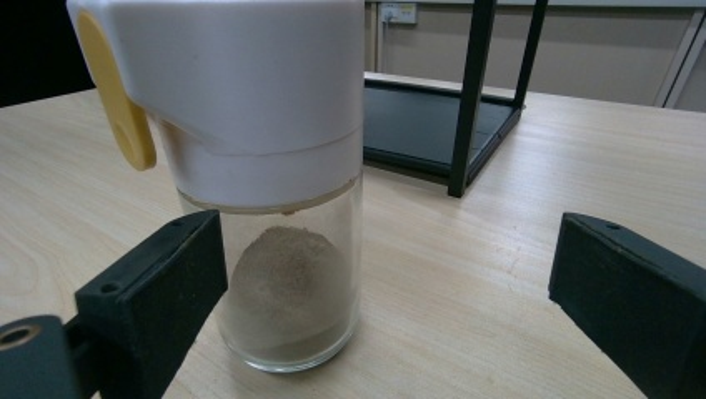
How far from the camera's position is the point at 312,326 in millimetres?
120

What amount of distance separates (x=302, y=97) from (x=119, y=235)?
18.2 centimetres

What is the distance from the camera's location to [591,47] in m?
1.26

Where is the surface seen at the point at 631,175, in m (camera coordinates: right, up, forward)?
(0.211, 0.020, 0.271)

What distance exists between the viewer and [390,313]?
15.9 cm

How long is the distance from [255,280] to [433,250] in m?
0.12

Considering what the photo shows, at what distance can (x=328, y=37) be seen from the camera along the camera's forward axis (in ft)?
0.25

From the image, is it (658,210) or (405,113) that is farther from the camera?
(405,113)

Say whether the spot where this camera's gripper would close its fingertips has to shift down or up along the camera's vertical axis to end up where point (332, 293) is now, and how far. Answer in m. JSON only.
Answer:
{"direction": "down", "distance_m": 0.022}

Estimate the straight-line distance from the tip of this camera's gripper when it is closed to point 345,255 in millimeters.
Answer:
15

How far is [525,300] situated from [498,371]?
0.04m

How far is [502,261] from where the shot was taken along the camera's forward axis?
0.19m

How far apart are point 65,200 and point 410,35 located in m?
1.65

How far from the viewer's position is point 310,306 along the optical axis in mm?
115

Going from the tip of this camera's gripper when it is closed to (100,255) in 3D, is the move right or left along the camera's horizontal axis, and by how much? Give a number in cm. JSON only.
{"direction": "left", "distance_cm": 14.2}

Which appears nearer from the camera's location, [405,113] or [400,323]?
[400,323]

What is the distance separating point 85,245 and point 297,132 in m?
0.18

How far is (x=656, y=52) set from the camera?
46.07 inches

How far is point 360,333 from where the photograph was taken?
0.492 ft

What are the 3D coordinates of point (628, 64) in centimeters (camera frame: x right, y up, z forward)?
(94.5, 46.9, 122.4)

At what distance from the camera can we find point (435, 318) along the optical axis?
0.514ft

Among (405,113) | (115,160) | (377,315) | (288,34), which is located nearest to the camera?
(288,34)

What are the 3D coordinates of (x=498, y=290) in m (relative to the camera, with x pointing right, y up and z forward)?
(0.070, -0.042, 0.171)

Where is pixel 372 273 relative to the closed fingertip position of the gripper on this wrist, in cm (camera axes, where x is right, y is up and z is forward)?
(0.1, -2.8, 6.9)

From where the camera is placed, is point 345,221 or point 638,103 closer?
point 345,221

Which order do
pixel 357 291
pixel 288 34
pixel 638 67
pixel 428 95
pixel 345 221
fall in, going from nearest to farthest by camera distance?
1. pixel 288 34
2. pixel 345 221
3. pixel 357 291
4. pixel 428 95
5. pixel 638 67

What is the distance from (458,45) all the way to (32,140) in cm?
153.5
